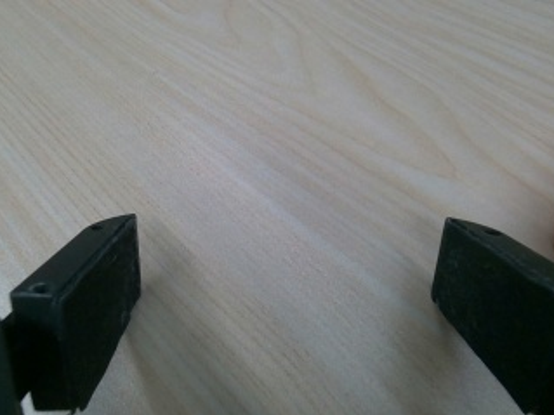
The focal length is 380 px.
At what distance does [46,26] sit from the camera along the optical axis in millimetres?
151

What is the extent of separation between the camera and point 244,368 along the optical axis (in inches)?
3.67

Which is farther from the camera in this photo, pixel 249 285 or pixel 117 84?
pixel 117 84

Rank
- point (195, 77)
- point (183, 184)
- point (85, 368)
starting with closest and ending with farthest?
point (85, 368)
point (183, 184)
point (195, 77)

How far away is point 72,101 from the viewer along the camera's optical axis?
13.2 centimetres

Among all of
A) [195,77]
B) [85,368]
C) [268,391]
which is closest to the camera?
[85,368]

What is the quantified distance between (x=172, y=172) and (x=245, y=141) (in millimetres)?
27

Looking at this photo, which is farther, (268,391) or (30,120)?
(30,120)

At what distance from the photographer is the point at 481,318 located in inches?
3.06

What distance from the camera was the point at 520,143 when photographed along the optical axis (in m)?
0.135

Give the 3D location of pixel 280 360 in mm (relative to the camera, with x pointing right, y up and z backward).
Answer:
(1, -38, -95)

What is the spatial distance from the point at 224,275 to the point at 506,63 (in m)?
0.139

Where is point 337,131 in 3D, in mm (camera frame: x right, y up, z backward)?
(21, 26, -132)

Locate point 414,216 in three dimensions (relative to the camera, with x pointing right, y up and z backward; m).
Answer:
(0.041, -0.003, -0.118)

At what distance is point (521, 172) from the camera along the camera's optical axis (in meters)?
0.129

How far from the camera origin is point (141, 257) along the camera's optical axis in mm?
106

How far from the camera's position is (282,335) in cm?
9.8

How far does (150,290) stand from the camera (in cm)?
10.1

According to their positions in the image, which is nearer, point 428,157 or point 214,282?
point 214,282

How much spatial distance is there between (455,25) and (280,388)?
0.160 meters

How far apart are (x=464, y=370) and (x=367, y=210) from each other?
0.160 feet

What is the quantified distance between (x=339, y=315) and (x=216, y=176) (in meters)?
0.056

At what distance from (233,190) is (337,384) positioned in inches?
2.43
